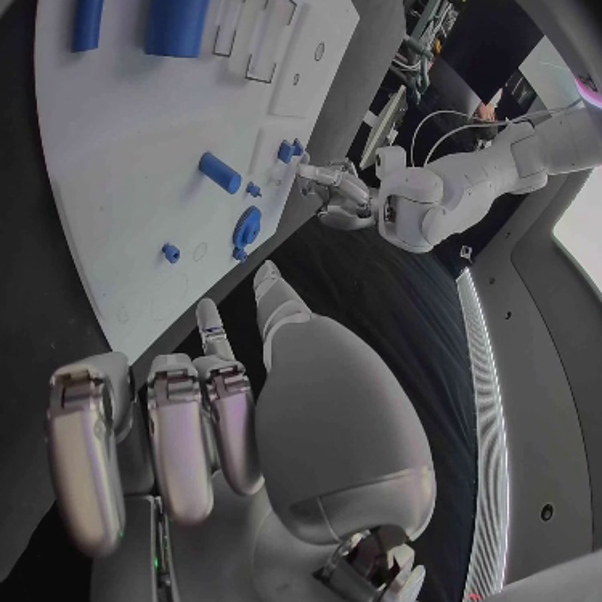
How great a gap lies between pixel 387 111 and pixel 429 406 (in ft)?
5.212

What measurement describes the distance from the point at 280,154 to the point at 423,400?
125.8 centimetres

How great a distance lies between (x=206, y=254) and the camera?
27.4cm

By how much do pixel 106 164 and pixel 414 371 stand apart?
1.415 m

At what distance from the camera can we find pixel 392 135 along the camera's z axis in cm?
177.0

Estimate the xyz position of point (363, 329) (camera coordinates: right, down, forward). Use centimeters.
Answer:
(32.9, 11.6, 111.2)

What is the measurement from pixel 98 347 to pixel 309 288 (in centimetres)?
93.4

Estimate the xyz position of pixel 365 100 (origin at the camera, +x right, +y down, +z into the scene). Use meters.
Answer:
(0.193, -0.458, 0.520)

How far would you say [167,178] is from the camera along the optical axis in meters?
0.140

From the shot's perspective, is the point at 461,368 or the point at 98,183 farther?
the point at 461,368

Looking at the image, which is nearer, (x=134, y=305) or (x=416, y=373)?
(x=134, y=305)

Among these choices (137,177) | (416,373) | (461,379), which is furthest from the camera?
(461,379)

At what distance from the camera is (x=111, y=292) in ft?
0.443

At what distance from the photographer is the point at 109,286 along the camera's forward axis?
13.1 cm

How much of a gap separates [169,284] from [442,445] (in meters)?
1.432

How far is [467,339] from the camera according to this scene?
78.32 inches

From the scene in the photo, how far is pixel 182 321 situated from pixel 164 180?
22.6 centimetres

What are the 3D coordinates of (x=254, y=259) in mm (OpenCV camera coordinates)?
(-104, -77, 484)

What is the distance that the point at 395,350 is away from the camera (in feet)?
3.867

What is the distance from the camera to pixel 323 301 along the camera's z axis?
106.1 cm

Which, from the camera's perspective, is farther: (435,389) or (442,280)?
(442,280)

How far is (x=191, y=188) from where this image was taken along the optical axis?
173 millimetres

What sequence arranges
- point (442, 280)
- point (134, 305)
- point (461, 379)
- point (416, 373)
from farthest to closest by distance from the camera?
point (442, 280) → point (461, 379) → point (416, 373) → point (134, 305)
